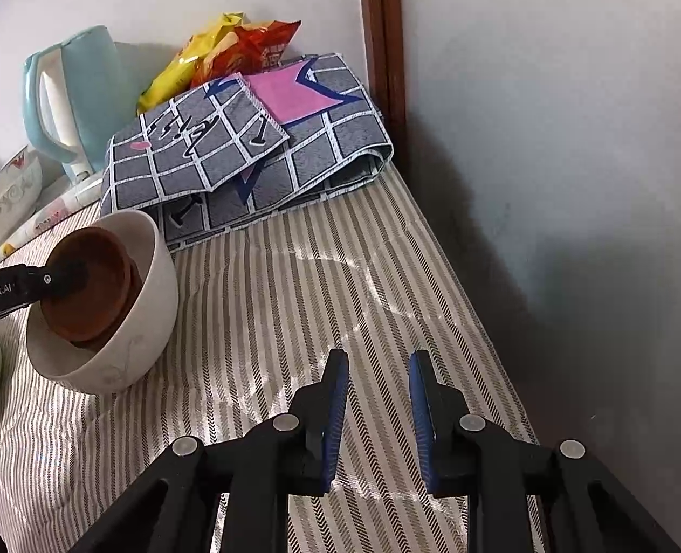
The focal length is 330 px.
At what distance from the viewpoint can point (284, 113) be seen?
0.853 feet

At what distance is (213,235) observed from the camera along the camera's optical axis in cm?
24.3

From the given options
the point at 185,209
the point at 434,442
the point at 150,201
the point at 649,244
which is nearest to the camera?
the point at 434,442

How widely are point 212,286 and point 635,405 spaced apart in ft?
1.100

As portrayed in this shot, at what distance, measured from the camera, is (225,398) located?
0.551 feet

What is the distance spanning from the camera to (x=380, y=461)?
13.8 centimetres

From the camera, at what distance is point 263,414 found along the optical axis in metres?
0.160

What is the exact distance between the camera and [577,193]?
20.0cm

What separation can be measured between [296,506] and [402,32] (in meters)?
0.551

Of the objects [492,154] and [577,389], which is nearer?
[577,389]

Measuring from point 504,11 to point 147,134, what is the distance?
351mm

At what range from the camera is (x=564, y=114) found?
182mm

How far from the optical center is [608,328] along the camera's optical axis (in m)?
0.197

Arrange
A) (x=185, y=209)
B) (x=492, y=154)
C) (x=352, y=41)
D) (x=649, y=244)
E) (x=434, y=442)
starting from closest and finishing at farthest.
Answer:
1. (x=434, y=442)
2. (x=649, y=244)
3. (x=185, y=209)
4. (x=492, y=154)
5. (x=352, y=41)

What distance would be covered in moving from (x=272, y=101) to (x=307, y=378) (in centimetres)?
23.3

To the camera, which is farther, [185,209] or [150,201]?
[185,209]

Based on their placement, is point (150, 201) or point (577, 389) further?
point (577, 389)

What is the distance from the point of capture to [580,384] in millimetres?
245

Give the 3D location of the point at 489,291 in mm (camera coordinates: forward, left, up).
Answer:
(403, -194, -20)

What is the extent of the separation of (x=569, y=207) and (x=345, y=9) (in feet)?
1.453

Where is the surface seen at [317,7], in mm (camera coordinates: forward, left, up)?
(385, 49, 410)

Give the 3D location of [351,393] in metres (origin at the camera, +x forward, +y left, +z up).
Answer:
(0.161, -0.005, -0.059)

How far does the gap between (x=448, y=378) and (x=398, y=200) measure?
0.460 feet
